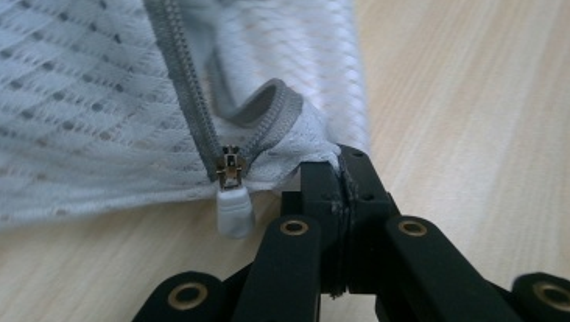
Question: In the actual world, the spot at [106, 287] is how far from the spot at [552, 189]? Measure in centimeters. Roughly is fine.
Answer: Around 17 centimeters.

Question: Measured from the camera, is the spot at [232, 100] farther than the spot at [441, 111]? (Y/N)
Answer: N.

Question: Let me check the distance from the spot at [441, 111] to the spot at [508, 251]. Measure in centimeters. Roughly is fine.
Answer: Around 6 centimeters.

